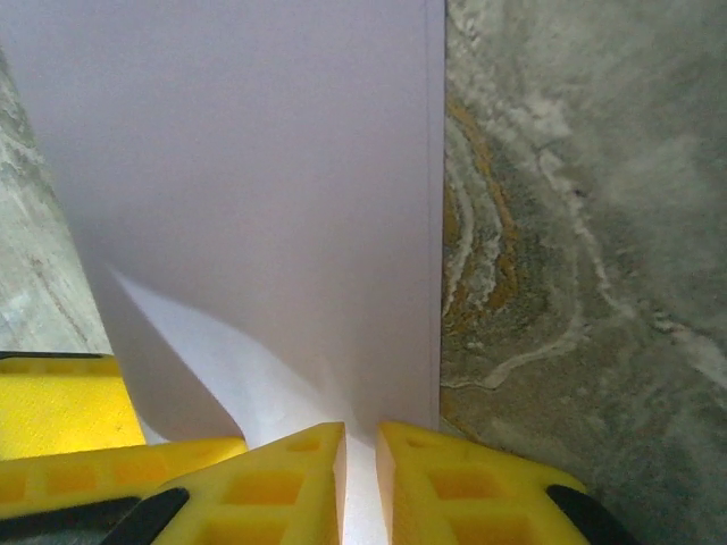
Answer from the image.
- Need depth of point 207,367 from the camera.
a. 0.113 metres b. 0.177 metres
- a
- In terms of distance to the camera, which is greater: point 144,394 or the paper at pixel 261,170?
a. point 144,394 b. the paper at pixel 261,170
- a
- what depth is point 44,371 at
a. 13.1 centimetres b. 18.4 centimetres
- a
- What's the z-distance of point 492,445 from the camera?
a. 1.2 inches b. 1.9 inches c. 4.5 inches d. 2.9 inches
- d
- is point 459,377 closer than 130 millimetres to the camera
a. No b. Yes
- b
